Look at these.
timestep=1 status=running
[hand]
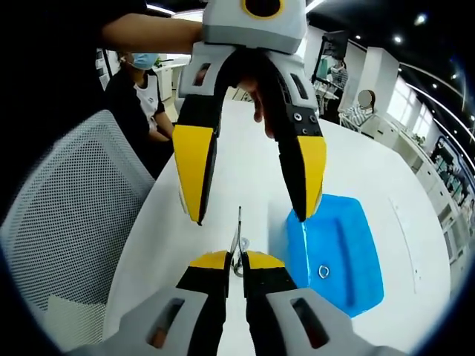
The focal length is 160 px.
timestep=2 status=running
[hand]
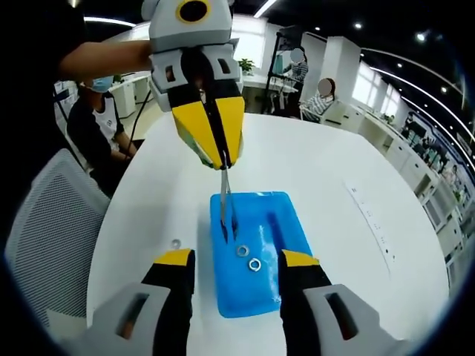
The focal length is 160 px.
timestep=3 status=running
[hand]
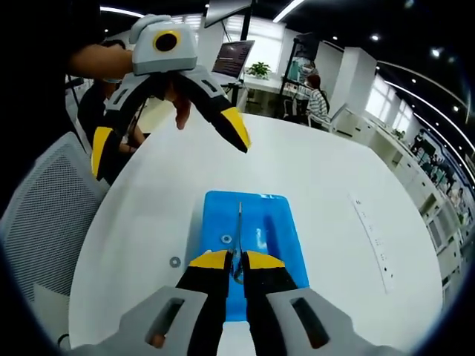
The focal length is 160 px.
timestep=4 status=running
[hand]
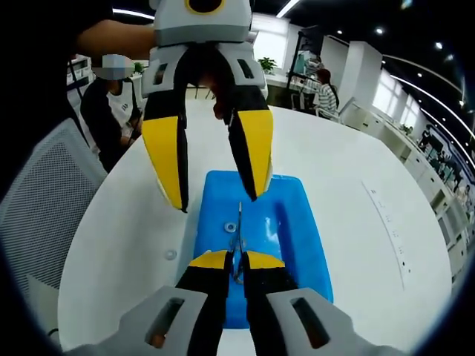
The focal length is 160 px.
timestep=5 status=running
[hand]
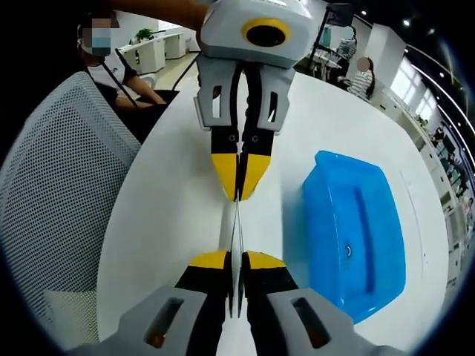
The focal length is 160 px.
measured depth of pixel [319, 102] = 33.6 centimetres
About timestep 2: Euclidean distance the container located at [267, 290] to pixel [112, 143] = 89.5 centimetres
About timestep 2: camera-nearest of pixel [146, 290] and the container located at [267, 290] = pixel [146, 290]
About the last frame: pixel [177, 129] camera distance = 21.6 centimetres
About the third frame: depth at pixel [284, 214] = 22.2 centimetres
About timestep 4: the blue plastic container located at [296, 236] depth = 17.6 centimetres
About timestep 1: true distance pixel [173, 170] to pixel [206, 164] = 22.6 centimetres
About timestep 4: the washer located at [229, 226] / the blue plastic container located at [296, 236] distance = 8.6 centimetres
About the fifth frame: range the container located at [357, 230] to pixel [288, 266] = 10.9 centimetres
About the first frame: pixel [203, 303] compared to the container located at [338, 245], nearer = pixel [203, 303]
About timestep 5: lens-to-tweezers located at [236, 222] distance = 15.0 centimetres
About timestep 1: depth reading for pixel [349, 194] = 28.1 centimetres
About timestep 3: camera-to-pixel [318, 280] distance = 18.6 centimetres
